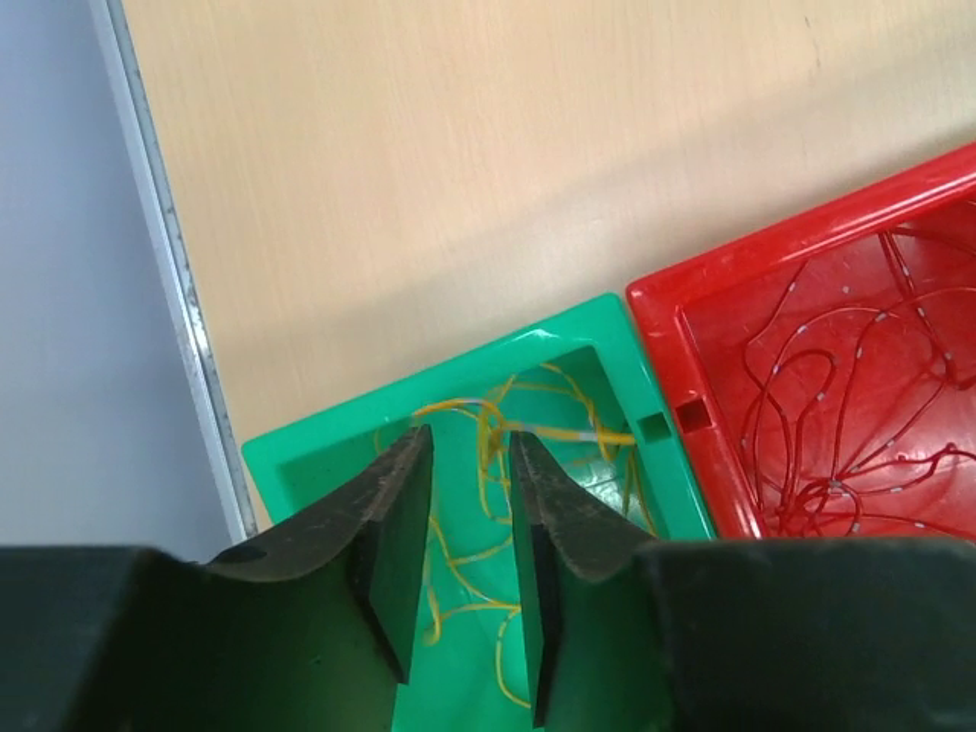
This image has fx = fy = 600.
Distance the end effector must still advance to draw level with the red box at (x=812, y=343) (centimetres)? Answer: 5.2
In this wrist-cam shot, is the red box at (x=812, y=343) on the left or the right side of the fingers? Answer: right
